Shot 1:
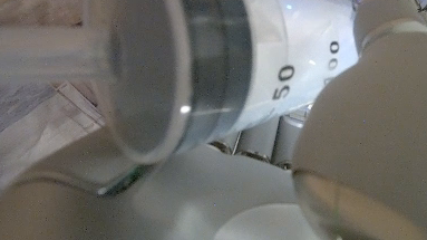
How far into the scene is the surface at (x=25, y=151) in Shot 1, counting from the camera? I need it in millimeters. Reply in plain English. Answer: Measured from the camera, the surface at (x=25, y=151) in Shot 1 is 533 millimeters away.
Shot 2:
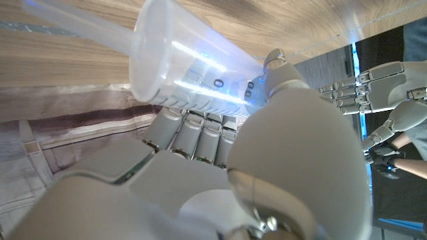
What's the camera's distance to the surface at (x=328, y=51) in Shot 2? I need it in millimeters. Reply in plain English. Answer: The surface at (x=328, y=51) in Shot 2 appears at a camera distance of 634 millimeters.
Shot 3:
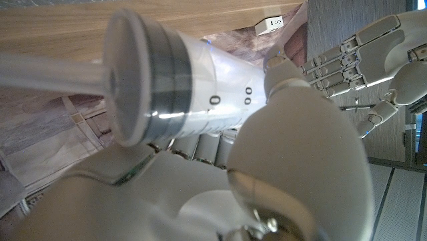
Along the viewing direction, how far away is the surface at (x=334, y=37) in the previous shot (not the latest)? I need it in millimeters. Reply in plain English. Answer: The distance from the camera to the surface at (x=334, y=37) in the previous shot (not the latest) is 485 millimeters.
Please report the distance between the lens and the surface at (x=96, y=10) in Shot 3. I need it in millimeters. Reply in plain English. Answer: The depth of the surface at (x=96, y=10) in Shot 3 is 254 millimeters.
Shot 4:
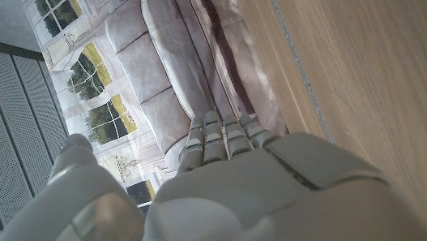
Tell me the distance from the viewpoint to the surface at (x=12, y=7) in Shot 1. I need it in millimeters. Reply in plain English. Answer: The distance from the camera to the surface at (x=12, y=7) in Shot 1 comes out to 475 millimeters.
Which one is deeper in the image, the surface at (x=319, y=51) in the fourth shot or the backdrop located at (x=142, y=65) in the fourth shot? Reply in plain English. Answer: Of the backdrop located at (x=142, y=65) in the fourth shot and the surface at (x=319, y=51) in the fourth shot, the camera is farther from the backdrop located at (x=142, y=65) in the fourth shot.
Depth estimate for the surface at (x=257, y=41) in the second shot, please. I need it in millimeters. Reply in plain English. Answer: From the lens, the surface at (x=257, y=41) in the second shot is about 381 millimeters away.
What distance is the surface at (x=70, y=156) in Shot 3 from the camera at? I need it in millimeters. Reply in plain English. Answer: The z-distance from the camera to the surface at (x=70, y=156) in Shot 3 is 429 millimeters.
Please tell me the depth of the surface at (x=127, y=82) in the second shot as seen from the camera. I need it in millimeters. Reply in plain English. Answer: The range from the camera to the surface at (x=127, y=82) in the second shot is 469 millimeters.
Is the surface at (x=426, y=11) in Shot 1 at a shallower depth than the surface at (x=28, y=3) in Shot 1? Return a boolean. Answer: true
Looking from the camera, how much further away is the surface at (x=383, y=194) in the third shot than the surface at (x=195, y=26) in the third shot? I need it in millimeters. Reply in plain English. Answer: Subtracting the depth of the surface at (x=195, y=26) in the third shot from that of the surface at (x=383, y=194) in the third shot gives 857 millimeters.
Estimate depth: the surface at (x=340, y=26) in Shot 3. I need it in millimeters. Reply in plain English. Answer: Along the camera's viewing axis, the surface at (x=340, y=26) in Shot 3 is 1419 millimeters out.
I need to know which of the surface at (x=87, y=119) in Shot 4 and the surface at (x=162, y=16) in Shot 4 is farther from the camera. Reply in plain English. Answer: Of the surface at (x=87, y=119) in Shot 4 and the surface at (x=162, y=16) in Shot 4, the camera is farther from the surface at (x=87, y=119) in Shot 4.
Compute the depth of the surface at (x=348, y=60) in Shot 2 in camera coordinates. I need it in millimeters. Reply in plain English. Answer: The estimated depth of the surface at (x=348, y=60) in Shot 2 from the camera is 1498 millimeters.
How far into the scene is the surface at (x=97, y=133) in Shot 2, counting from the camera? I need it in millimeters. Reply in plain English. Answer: The surface at (x=97, y=133) in Shot 2 sits 394 millimeters from the camera.
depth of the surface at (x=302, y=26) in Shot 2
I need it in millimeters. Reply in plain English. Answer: The camera sees the surface at (x=302, y=26) in Shot 2 at a depth of 353 millimeters.
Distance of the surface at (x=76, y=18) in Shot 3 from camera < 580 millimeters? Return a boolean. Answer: true
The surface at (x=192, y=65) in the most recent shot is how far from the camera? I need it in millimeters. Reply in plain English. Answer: The surface at (x=192, y=65) in the most recent shot has a depth from the camera of 604 millimeters.
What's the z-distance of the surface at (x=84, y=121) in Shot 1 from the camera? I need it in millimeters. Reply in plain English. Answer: The photo places the surface at (x=84, y=121) in Shot 1 at a depth of 524 millimeters.
